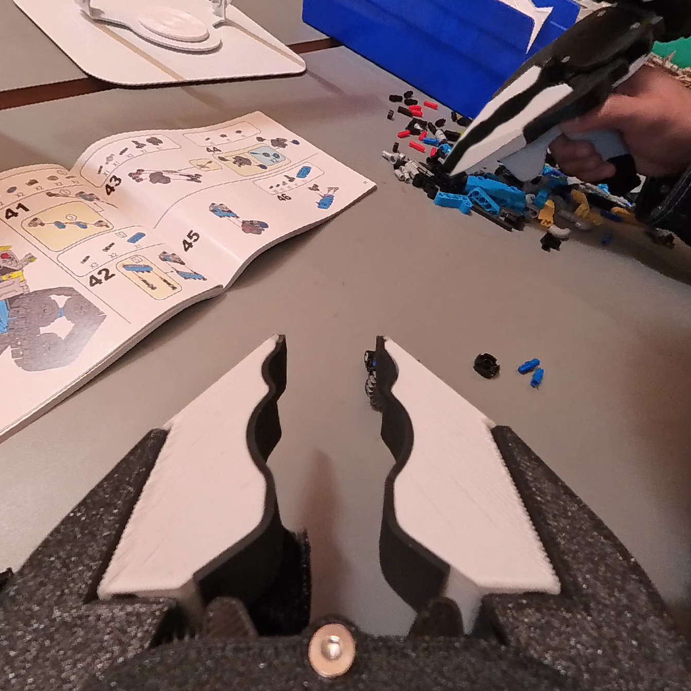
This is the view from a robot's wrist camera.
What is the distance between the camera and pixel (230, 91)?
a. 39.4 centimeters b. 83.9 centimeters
a

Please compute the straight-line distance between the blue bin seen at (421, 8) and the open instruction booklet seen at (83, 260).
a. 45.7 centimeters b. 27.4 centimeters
a

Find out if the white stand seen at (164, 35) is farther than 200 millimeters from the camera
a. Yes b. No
a

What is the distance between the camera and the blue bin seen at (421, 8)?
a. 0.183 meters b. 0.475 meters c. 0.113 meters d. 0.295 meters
b

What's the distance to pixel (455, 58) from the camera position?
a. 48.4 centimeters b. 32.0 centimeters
a

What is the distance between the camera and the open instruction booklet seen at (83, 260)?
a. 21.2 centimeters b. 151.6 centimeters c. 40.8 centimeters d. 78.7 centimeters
a

